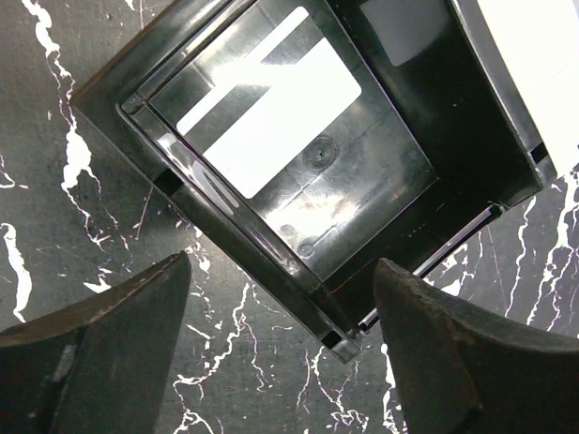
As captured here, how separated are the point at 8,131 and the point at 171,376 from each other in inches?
6.33

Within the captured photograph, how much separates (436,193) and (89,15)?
0.202 meters

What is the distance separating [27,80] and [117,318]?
13.5 centimetres

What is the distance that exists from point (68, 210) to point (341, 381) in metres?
0.208

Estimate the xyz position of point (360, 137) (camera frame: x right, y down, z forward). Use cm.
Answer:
(4.0, -4.5, 20.9)

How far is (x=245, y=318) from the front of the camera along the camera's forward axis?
227mm

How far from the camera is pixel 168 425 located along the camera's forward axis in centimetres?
23.7

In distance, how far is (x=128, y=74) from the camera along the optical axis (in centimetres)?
11.5

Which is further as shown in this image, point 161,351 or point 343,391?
point 343,391

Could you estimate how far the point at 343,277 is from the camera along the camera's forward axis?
0.735 feet

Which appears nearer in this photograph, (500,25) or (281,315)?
(500,25)

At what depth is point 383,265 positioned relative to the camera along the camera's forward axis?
13.4 centimetres

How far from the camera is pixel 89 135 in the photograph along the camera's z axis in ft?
0.566

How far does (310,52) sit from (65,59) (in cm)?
11.4

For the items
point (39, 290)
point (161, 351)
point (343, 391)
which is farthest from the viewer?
point (343, 391)

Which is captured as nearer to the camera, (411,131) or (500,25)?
(500,25)

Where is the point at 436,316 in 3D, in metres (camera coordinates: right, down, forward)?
(0.035, 0.023, 0.087)

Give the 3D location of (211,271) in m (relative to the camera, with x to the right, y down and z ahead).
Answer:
(-0.045, 0.031, 0.211)

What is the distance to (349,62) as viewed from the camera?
0.194 meters

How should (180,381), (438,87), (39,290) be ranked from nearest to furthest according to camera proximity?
(438,87) → (39,290) → (180,381)

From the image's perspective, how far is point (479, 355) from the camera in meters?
0.067

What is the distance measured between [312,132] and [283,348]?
0.139 m

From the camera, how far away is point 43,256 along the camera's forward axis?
184mm
